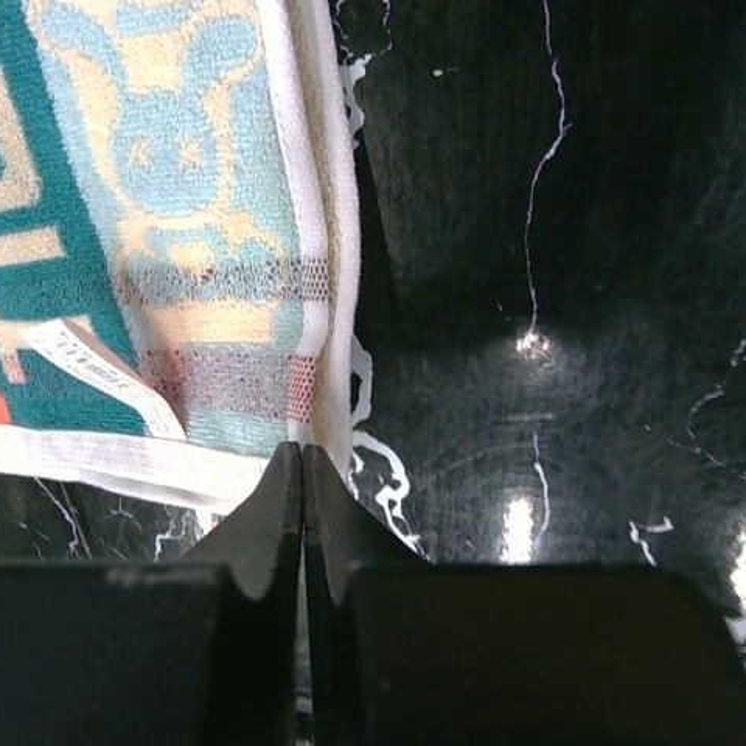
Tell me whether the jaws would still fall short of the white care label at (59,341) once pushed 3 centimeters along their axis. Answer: Yep
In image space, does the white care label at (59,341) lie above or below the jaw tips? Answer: Above
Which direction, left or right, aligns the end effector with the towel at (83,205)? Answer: left
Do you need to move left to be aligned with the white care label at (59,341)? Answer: Yep
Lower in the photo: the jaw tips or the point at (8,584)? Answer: The point at (8,584)
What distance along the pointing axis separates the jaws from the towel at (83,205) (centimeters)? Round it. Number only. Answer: 6
